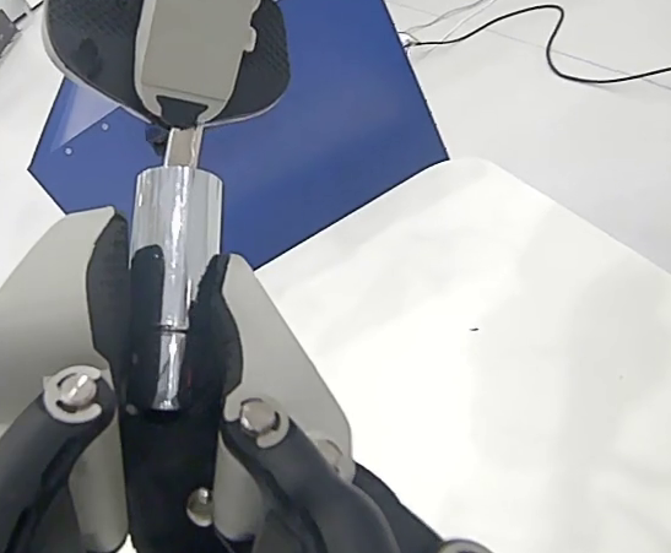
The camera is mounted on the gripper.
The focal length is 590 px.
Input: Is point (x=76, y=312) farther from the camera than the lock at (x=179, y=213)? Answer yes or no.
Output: No
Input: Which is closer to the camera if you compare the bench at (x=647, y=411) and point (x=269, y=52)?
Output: Point (x=269, y=52)
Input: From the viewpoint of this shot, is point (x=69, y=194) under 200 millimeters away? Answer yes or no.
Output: No
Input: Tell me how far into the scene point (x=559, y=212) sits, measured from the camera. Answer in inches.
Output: 21.0 inches
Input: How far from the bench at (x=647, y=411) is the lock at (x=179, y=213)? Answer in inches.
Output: 13.7 inches
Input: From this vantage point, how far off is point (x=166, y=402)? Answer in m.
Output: 0.107 meters
